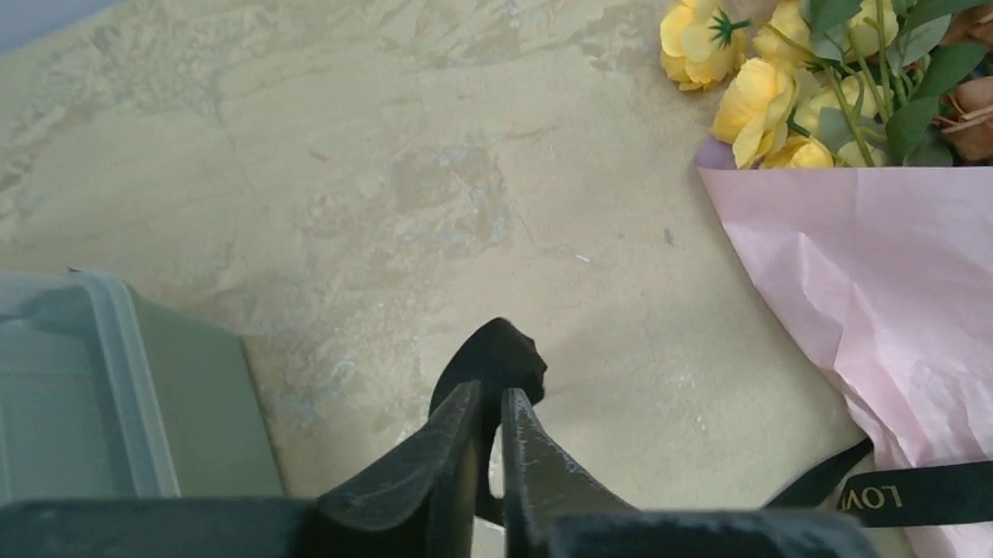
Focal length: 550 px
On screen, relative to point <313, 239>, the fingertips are lower.
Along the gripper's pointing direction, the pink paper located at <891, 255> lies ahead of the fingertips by 0.11 m.
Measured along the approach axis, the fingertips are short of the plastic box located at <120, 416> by 0.04 m.
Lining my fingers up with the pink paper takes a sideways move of 0.18 m to the right.
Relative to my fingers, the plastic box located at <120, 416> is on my left.
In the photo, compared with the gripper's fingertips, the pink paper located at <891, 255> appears higher.
